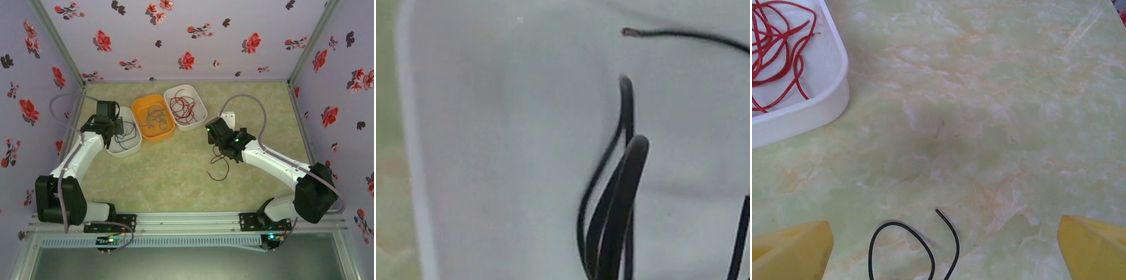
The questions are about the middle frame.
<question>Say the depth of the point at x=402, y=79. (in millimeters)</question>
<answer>201 millimeters.</answer>
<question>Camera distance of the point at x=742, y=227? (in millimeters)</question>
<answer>229 millimeters.</answer>
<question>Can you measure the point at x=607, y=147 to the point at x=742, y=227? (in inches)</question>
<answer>2.6 inches.</answer>
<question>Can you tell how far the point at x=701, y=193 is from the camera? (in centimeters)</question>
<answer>23.5 centimeters.</answer>
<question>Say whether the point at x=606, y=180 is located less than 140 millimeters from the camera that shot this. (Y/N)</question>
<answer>N.</answer>
